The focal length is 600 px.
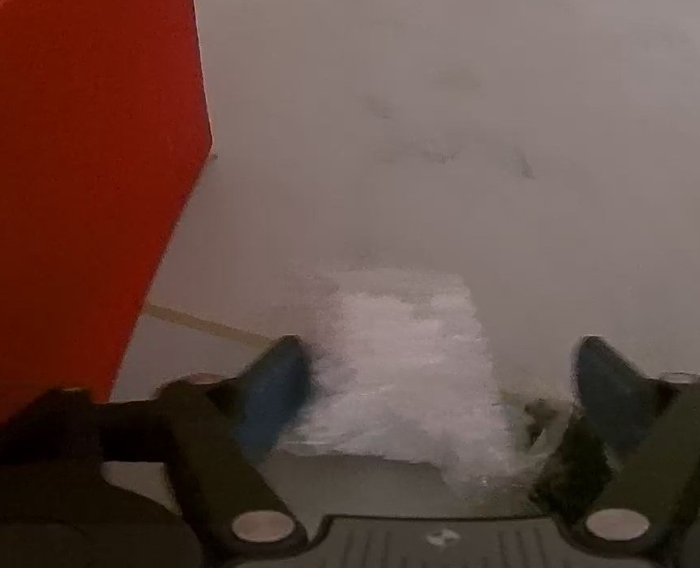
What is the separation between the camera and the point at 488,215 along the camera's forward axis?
20.1 centimetres

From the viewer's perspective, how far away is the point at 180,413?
0.093 m

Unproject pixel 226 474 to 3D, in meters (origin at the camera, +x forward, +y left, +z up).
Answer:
(0.077, 0.017, -0.025)

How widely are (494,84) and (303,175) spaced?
9.4 cm

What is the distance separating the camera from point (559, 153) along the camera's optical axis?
218 mm

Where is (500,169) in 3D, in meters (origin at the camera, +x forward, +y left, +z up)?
(0.213, -0.055, 0.042)

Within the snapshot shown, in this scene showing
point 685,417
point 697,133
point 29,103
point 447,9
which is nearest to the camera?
point 685,417

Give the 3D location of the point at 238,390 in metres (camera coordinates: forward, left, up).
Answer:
(0.108, 0.021, -0.020)

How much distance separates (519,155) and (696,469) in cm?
16.8

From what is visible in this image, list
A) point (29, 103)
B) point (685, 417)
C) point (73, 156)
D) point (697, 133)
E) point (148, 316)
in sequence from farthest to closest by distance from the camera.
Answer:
point (697, 133) → point (148, 316) → point (73, 156) → point (29, 103) → point (685, 417)

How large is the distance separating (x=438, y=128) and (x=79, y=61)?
0.143 meters

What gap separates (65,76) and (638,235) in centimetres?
18.7

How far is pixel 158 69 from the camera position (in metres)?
0.151

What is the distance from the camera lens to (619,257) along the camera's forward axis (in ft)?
0.636

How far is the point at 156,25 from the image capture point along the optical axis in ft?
0.465

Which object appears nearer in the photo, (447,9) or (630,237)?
(630,237)

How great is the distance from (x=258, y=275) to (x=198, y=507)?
119 millimetres

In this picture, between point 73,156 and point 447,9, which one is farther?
point 447,9

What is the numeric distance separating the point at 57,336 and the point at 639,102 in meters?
0.243

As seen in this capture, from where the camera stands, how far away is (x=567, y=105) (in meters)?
0.234

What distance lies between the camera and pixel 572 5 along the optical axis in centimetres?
27.7

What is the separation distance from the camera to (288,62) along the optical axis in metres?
0.239

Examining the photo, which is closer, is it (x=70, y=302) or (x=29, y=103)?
(x=29, y=103)
